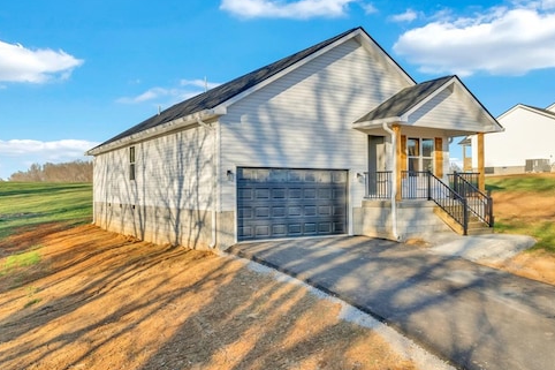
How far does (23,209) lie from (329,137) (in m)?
28.2

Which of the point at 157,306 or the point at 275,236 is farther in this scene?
the point at 275,236

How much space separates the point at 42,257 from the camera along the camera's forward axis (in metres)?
14.9

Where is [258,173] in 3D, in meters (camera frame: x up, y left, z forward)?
(0.32, 0.53, 12.40)

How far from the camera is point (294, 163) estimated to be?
42.2ft

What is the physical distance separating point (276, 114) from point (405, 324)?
7603 millimetres

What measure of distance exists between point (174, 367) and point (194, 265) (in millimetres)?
5064

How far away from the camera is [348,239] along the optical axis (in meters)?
13.3

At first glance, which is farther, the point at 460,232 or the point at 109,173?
the point at 109,173

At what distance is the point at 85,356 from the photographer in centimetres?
662

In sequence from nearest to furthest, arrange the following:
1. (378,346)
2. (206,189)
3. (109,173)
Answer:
1. (378,346)
2. (206,189)
3. (109,173)

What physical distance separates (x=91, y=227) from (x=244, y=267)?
14.7 meters

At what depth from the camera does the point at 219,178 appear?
11569 millimetres

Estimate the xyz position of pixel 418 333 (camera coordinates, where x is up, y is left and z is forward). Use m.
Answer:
(-1.92, -1.82, 5.99)

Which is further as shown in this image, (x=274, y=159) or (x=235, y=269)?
(x=274, y=159)

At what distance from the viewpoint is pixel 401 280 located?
868 centimetres

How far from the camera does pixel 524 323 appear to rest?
21.3 ft

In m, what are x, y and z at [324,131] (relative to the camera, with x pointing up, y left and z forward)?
(1.57, -1.37, 13.44)

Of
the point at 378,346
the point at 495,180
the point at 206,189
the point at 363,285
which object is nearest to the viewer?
the point at 378,346

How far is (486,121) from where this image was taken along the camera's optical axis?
48.3 ft

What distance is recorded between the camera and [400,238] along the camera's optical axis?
12982 mm

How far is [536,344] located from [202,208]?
846 cm

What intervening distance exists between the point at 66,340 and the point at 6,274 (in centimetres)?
728
